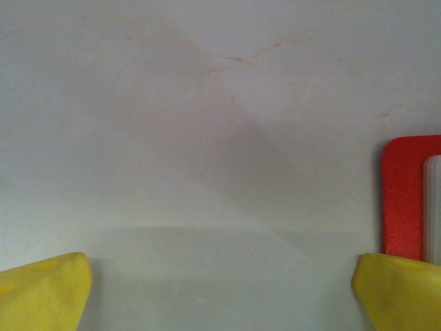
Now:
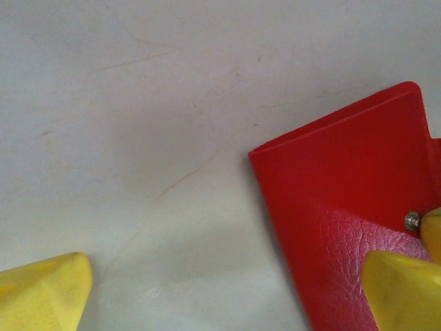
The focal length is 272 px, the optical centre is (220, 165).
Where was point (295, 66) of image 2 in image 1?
out of view
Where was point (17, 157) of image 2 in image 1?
[349, 133]
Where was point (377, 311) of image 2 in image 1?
on the gripper
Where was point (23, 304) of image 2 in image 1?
on the gripper
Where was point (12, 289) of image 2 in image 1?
on the gripper
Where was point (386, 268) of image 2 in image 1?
on the gripper
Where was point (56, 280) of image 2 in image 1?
on the gripper
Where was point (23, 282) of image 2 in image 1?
on the gripper
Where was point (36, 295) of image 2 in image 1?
on the gripper
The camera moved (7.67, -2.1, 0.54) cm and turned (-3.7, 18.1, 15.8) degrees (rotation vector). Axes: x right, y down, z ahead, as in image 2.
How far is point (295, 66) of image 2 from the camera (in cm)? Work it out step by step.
Same point in image 1: out of view, so can't triangulate
Estimated depth ≈ 10.9 cm
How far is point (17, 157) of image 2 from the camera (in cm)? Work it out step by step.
Same point in image 1: (349, 133)
Lens distortion: small
Corrected for the turn = (349, 133) rotated by (3.7, -18.1, -15.8) degrees = (242, 98)
Shift in x = 242 − 17 = 225 px
Pixels from centre = 242 − 220 = 22 px
Depth = (focal length × move right − pixels from centre × move ahead) ÷ shift = (272 × 7.67 − 22 × 0.54) ÷ 225 = (2086.24 − 11.88) ÷ 225 = 2074.36 ÷ 225 = 9.2 cm
